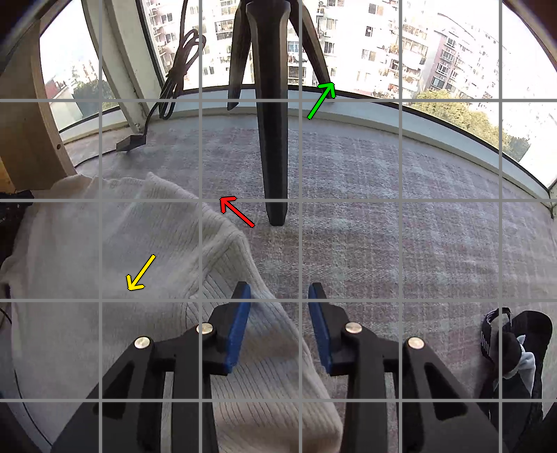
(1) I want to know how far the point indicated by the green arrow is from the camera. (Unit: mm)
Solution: 198 mm
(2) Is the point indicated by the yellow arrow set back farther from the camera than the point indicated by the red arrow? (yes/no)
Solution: no
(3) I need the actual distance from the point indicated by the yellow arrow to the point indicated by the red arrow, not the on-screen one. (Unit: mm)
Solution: 107 mm
